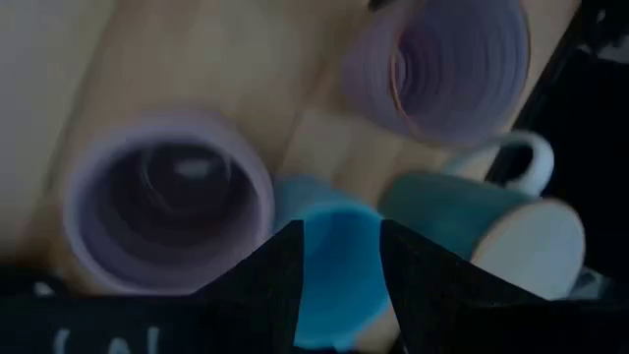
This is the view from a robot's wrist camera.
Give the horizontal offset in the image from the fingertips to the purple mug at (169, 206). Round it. Just about 12 centimetres left.
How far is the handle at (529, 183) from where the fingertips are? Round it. Roughly 16 centimetres.
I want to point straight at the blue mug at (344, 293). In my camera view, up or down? Go down.
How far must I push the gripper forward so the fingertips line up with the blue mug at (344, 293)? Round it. About 8 centimetres, forward only.
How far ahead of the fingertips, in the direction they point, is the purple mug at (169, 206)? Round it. The purple mug at (169, 206) is 12 centimetres ahead.
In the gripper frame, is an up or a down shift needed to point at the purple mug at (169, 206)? Go down.
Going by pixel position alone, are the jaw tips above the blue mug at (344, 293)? Yes.
